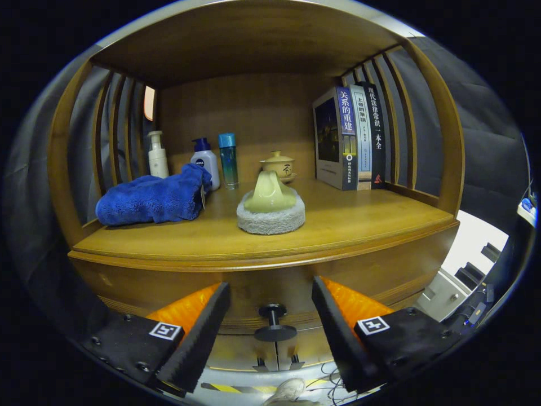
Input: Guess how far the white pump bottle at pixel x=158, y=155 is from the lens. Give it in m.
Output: 0.342
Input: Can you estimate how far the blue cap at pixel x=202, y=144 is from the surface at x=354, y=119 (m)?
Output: 0.312
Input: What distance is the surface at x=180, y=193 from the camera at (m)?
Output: 0.202
